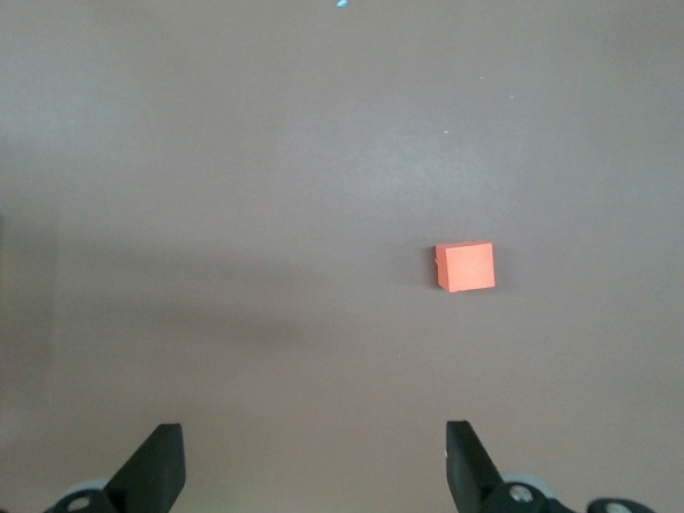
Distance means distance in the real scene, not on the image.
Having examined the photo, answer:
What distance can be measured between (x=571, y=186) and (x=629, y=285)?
6.86 inches

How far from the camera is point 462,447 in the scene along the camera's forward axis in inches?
5.17

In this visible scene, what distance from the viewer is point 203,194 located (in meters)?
0.63

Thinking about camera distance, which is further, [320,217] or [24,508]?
[24,508]

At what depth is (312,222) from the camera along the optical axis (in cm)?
63.9

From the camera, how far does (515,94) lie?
62.3 cm

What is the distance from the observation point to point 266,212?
2.086 ft

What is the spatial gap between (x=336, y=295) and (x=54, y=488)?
52.7 cm

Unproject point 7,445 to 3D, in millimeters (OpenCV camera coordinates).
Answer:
(-505, 286, 668)

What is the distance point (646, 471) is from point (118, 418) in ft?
2.70

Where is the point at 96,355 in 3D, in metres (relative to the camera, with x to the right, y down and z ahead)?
(-0.362, 0.146, 0.655)

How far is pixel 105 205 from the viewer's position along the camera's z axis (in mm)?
630

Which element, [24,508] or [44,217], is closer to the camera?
[44,217]

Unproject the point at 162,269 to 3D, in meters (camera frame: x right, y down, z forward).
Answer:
(-0.258, 0.019, 0.642)

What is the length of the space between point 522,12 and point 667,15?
0.20 meters

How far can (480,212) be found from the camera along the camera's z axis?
64.0cm

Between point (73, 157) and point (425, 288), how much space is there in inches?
20.86

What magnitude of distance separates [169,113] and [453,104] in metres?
0.39

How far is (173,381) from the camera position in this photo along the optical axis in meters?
0.66

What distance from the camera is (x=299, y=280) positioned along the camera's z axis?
0.65m

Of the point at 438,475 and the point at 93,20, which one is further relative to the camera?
the point at 438,475
